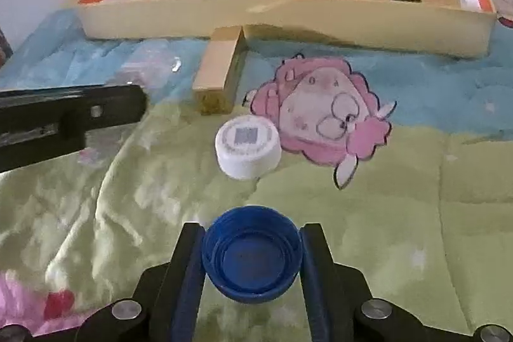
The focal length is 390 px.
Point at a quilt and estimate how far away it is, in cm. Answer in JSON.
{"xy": [485, 207], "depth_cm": 14.4}
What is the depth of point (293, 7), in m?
0.23
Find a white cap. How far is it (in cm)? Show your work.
Pixel: (248, 146)
Edge pixels: (216, 153), (279, 141)
Size in the image = sqrt((279 - 216)^2 + (153 - 141)^2) = 64 px
Physical size ≈ 2.9 cm
Depth = focal length * physical size / size in the image = 390 * 2.9 / 64 = 17.7 cm
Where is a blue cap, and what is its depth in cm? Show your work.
Pixel: (253, 261)
Edge pixels: (252, 205), (252, 303)
Size in the image = 303 - 205 = 98 px
Physical size ≈ 2.9 cm
Depth = focal length * physical size / size in the image = 390 * 2.9 / 98 = 11.5 cm
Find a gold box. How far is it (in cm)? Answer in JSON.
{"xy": [221, 70], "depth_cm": 20.8}
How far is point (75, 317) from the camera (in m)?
0.14
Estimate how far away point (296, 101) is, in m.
0.20
